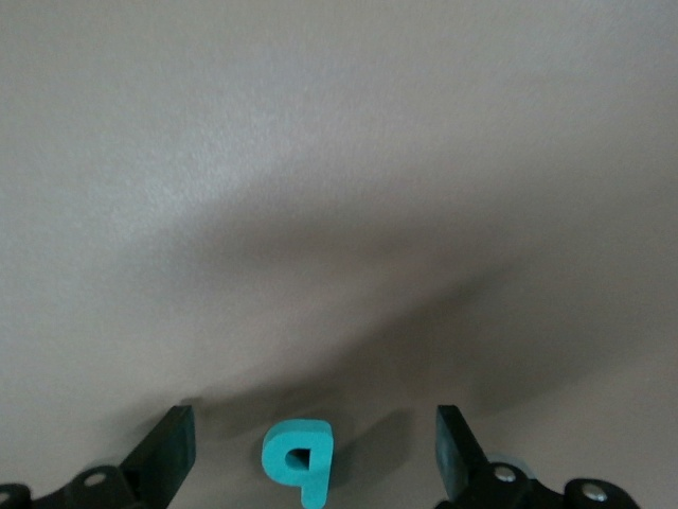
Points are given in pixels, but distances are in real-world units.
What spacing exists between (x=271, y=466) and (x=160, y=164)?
11.4 centimetres

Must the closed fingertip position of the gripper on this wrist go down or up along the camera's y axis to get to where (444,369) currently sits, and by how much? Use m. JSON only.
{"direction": "up", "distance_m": 0.020}

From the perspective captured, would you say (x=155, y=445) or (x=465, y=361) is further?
(x=465, y=361)

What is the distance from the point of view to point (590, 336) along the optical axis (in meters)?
0.163

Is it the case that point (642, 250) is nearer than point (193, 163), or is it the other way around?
point (193, 163)

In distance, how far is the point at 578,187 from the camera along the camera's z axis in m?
0.155

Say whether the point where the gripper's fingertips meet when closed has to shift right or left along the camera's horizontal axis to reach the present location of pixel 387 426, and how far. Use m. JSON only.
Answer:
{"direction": "right", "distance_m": 0.028}

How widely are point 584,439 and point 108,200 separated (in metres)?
0.205

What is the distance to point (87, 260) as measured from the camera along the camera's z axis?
14.0cm

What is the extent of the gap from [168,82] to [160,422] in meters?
0.113

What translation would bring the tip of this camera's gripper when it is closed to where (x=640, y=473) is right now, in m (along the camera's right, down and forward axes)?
(0.137, 0.028, 0.008)

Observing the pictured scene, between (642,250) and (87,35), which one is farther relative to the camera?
(642,250)

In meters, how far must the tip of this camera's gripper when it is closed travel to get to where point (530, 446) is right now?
0.088

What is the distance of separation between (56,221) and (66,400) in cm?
6.4

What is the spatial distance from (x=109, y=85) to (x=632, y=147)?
0.189m

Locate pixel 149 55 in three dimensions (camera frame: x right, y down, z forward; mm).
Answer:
(-64, -67, 134)

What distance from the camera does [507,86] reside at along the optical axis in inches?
5.80

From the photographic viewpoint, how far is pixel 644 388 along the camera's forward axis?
16.8 centimetres

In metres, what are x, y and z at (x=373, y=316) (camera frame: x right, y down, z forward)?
(0.012, 0.021, 0.153)

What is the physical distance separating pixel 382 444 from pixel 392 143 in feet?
0.374

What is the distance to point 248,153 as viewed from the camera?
141 mm

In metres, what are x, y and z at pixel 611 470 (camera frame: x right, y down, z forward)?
(0.113, 0.089, 0.171)

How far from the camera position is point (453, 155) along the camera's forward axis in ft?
0.486

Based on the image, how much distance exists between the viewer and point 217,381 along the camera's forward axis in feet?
0.491

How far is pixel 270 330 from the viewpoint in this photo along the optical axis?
0.149 m
